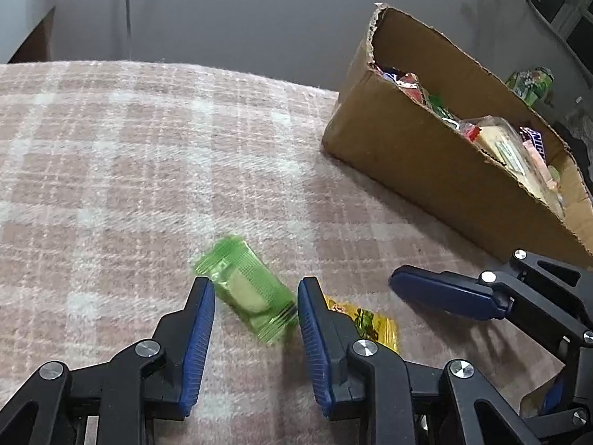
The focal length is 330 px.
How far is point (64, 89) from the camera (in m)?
0.16
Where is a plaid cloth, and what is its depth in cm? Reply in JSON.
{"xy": [50, 189], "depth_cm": 12.6}
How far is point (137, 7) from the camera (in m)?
0.48
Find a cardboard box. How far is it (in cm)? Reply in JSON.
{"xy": [432, 163], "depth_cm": 15.1}
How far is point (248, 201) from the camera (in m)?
0.15
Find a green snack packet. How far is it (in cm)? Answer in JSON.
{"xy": [245, 290], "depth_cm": 12.4}
